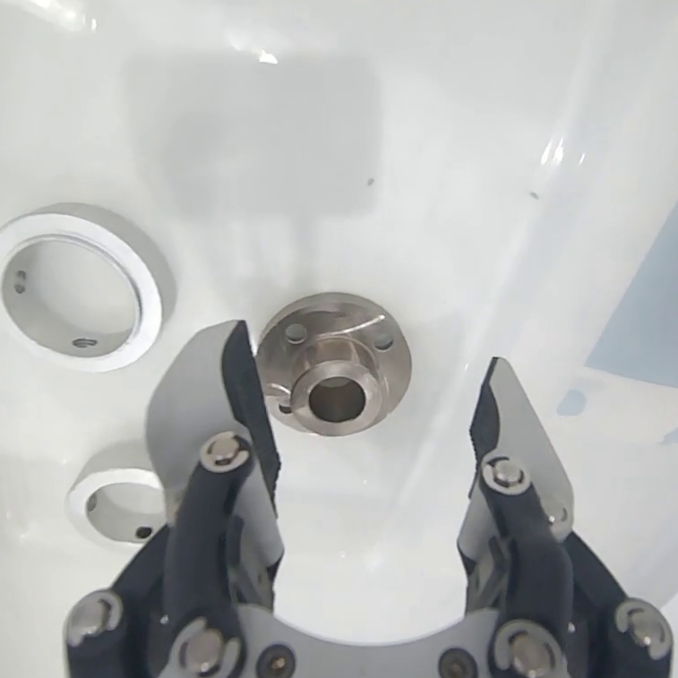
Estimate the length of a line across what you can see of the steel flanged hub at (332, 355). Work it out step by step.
Actual size: about 4.9 cm
Endpoints: (316, 295), (353, 433)
Size in the image = sqrt((353 - 316)^2 + (433 - 295)^2) = 143 px
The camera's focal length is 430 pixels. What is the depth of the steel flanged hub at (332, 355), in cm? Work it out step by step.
Distance = focal length * actual size / size in the image = 430 * 4.9 / 143 = 14.7 cm
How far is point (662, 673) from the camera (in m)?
0.066
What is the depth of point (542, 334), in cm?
16.5
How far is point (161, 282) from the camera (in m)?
0.137
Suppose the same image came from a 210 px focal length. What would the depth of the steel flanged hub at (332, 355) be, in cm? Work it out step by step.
Distance = focal length * actual size / size in the image = 210 * 4.9 / 143 = 7.2 cm
